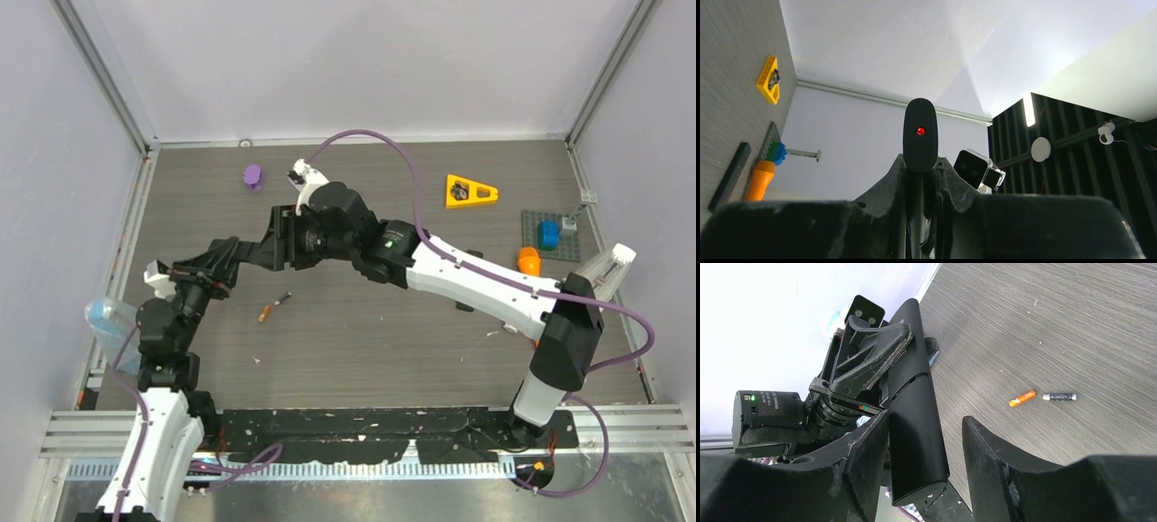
distance from camera to pixel [936, 181]? [centimetres] Roughly is fine.
10 cm
The remote control @ [919, 151] closer than 15 cm to the lens? Yes or no?
yes
Please report the distance between the lens and pixel [788, 120]. [centimetres] Roughly is fine.
89 cm
For this image, is the camera closer to pixel [815, 37] or not, when compared with pixel [1119, 108]? Yes or no?
yes
Tell me how far into the scene pixel [1024, 14] sits, measured from the camera. [centimetres] Roughly is fine.
65 cm
Please verify whether the lens is less than 60 cm from pixel [1104, 57]. Yes or no?
no
